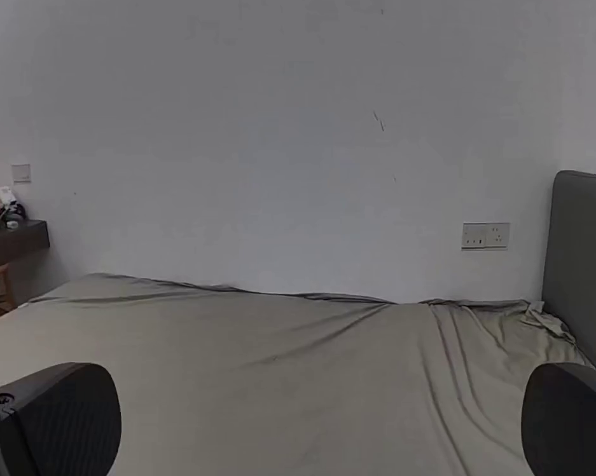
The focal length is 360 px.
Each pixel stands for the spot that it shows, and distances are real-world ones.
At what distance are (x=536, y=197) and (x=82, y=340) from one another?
162.6cm

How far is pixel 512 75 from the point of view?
102.0 centimetres

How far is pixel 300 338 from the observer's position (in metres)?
1.10

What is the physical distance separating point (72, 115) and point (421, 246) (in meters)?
1.61

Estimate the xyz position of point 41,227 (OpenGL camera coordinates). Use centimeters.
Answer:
(-131.6, 1.8, -156.7)

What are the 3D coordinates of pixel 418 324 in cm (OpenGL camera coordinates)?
(39.4, -29.3, -114.0)

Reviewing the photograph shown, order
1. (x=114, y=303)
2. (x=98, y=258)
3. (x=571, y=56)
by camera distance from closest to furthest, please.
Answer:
(x=571, y=56) → (x=114, y=303) → (x=98, y=258)

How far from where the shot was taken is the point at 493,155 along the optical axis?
1113 millimetres

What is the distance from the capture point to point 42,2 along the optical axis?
1.29 metres

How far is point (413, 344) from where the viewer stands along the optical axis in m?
1.02

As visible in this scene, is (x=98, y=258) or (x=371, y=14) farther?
(x=98, y=258)

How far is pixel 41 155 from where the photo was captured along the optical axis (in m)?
1.50

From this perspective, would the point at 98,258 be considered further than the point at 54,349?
Yes

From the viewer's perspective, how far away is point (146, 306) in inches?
50.97

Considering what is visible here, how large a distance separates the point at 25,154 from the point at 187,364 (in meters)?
1.48

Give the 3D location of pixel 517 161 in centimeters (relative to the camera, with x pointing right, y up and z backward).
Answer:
(77.3, 25.7, -109.9)

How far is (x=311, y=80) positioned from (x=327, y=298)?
31.61 inches

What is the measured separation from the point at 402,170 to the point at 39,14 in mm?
1942

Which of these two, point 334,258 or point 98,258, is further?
point 98,258

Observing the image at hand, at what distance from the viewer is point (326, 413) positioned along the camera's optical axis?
0.77m

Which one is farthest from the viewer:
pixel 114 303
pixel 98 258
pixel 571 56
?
pixel 98 258

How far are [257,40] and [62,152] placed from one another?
107.8 centimetres

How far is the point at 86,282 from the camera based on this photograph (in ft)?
4.81
